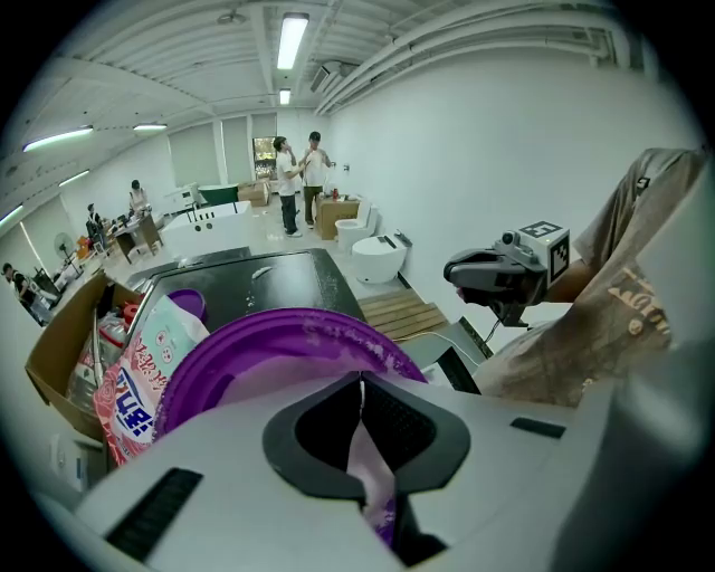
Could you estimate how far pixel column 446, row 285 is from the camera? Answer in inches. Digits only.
59
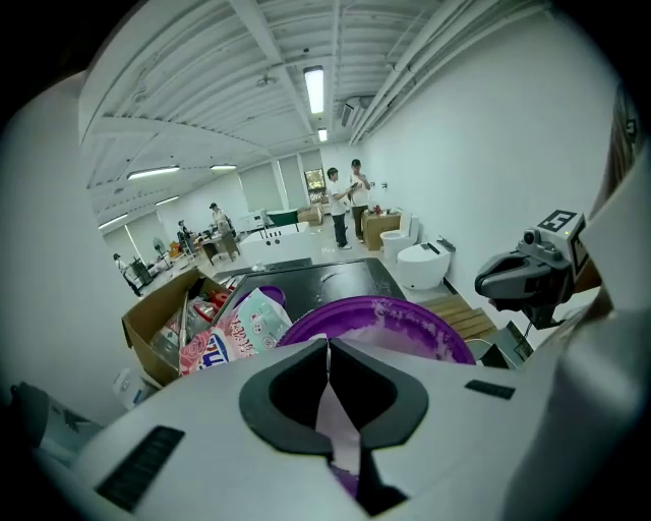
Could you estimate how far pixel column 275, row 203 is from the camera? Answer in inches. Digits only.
188
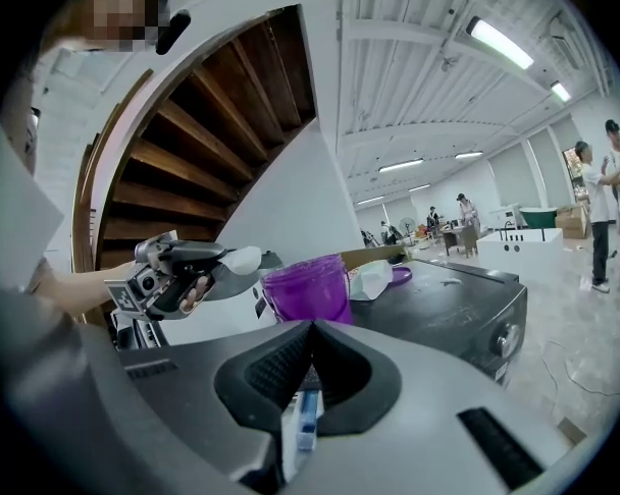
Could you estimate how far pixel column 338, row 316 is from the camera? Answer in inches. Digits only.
10
